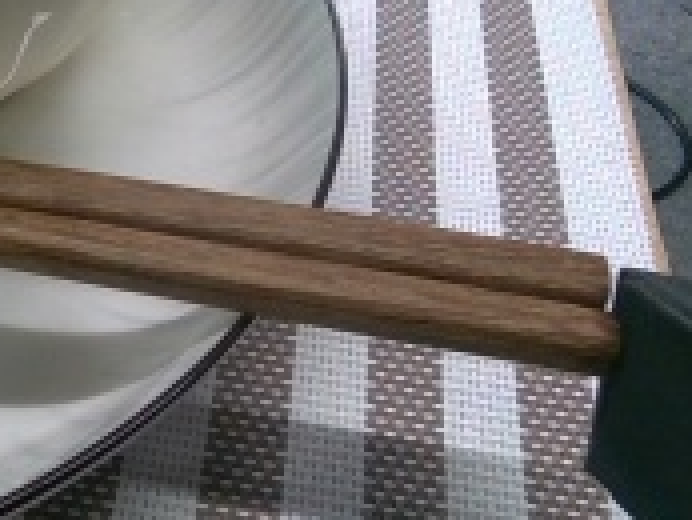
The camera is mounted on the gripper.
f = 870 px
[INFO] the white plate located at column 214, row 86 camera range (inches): 6.0
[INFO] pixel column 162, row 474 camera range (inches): 4.7
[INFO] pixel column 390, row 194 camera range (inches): 6.3
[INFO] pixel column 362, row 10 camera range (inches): 7.6
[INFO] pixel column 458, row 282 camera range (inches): 3.5
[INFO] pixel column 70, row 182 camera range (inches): 3.4
